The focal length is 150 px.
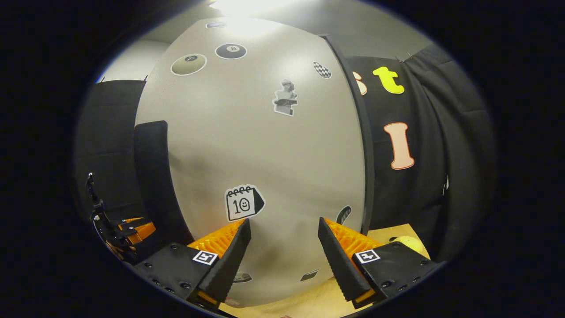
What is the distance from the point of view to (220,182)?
129 millimetres

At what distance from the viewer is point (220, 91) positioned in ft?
0.404

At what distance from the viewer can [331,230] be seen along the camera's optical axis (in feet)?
0.359

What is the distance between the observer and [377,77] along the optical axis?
58.0 cm

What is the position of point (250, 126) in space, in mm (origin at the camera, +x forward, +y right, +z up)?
(143, -35, 43)

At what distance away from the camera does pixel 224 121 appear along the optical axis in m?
0.130

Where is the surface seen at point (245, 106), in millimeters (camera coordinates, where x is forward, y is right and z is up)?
(140, -42, 69)

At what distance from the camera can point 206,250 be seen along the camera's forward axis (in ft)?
0.230

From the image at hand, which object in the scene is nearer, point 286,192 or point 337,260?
point 337,260

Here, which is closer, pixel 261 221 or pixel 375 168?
pixel 261 221

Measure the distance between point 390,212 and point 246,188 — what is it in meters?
0.858

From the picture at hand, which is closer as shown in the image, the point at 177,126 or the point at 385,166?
the point at 177,126

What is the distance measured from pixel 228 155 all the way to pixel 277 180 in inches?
2.52

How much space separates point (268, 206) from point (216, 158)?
8.3 cm

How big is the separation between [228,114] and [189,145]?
0.175ft

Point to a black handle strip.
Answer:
(152, 176)

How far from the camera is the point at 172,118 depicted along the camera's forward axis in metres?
0.100

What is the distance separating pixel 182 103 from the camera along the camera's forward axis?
4.06 inches
